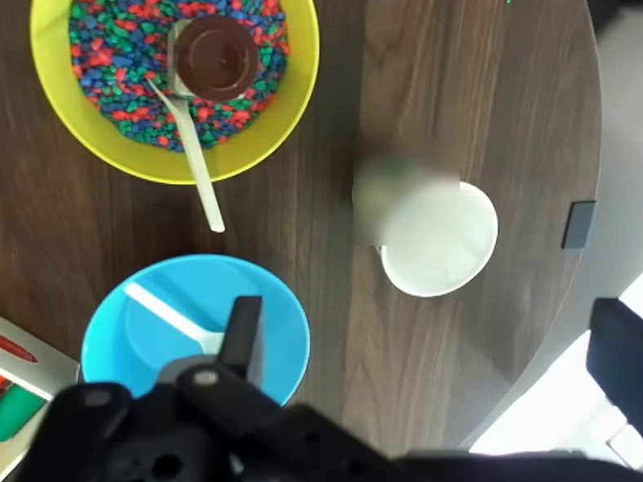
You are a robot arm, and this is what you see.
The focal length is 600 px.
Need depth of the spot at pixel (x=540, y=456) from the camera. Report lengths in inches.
3.8
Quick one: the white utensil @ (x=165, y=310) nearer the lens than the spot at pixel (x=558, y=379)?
yes
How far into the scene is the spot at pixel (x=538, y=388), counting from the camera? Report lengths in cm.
101.8
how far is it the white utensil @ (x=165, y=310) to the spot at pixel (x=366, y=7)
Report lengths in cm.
27.9
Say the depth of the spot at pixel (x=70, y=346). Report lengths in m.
0.511
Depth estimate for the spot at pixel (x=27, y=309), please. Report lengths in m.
0.489
